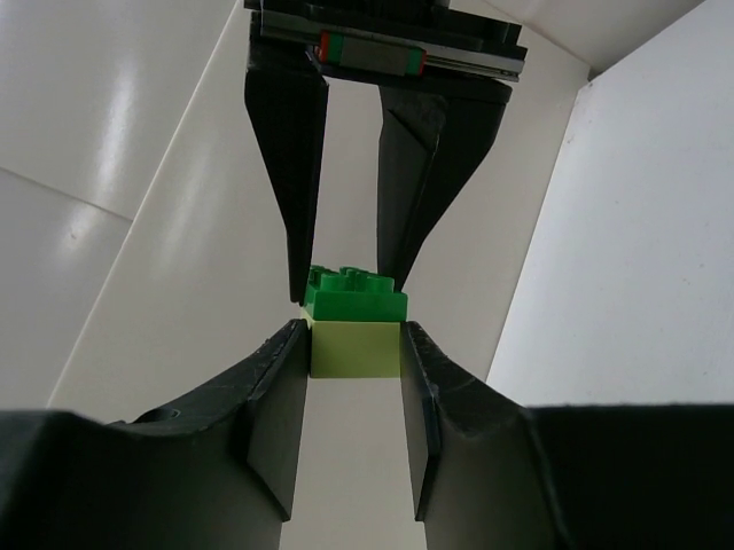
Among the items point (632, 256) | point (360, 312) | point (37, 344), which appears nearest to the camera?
point (360, 312)

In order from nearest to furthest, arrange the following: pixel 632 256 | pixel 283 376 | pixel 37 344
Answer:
pixel 283 376 < pixel 632 256 < pixel 37 344

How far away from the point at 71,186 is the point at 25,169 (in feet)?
0.192

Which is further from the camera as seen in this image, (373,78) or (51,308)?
(51,308)

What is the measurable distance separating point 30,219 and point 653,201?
0.762 metres

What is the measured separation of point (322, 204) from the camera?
63.3 centimetres

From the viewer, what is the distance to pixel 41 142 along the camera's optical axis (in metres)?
0.590

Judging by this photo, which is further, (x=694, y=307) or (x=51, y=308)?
(x=51, y=308)

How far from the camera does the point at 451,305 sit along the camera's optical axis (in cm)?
66.8

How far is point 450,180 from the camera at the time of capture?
5.94 inches

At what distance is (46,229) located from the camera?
58.3 centimetres

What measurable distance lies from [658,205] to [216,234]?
0.530 m

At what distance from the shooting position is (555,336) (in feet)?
1.817

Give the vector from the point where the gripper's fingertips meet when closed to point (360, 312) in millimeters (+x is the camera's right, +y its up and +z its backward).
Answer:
(3, 6, 0)

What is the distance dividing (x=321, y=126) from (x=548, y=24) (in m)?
0.759

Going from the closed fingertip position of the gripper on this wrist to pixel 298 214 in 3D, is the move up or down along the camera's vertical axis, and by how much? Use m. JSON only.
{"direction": "up", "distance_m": 0.038}

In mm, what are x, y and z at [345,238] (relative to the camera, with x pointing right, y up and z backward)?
(-35, 60, -637)

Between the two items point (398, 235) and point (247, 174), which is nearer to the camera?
point (398, 235)

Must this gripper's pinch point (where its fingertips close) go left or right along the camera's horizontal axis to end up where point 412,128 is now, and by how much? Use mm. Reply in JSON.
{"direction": "right", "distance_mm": 21}

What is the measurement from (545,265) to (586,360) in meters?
0.187

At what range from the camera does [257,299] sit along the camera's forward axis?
60.2 cm

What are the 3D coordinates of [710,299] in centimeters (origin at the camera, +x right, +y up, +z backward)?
(29.2, -1.6, -38.0)

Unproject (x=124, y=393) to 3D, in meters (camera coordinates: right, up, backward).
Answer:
(-0.308, -0.140, -0.557)

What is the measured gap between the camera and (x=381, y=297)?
5.97 inches

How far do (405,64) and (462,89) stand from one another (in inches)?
0.77

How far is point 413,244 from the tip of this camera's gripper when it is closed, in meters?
0.039

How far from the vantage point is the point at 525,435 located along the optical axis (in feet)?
0.120
